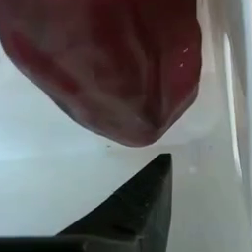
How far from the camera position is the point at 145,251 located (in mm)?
65

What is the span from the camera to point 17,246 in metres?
0.037

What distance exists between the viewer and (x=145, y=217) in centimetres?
6.5

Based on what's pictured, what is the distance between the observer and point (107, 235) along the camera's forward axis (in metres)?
0.059

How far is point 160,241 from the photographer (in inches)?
3.14

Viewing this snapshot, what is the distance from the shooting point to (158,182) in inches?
3.19

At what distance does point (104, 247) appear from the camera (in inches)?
1.70
